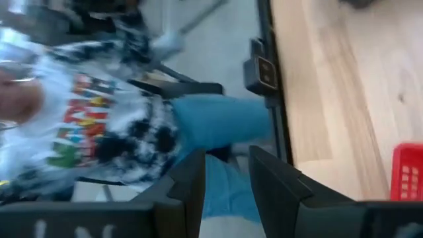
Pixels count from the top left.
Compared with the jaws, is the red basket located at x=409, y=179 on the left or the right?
The lateral correction needed for the red basket located at x=409, y=179 is to the right.
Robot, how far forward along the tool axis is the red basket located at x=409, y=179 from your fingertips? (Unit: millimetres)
Looking down the gripper's axis, the fingertips are behind the red basket located at x=409, y=179 by 52 millimetres.
